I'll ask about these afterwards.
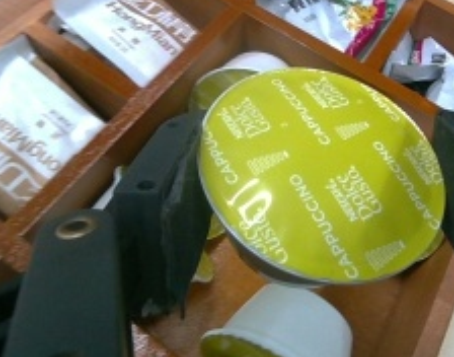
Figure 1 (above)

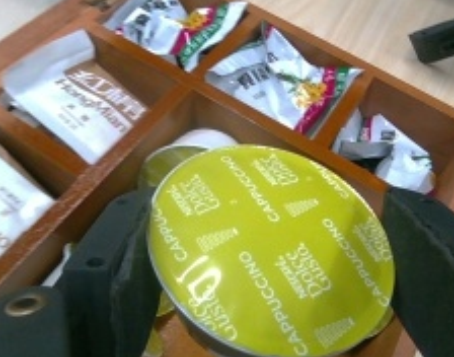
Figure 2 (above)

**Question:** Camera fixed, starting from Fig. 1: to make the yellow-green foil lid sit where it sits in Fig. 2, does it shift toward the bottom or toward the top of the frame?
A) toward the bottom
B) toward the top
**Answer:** A

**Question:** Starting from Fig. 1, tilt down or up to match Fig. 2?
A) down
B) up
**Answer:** B

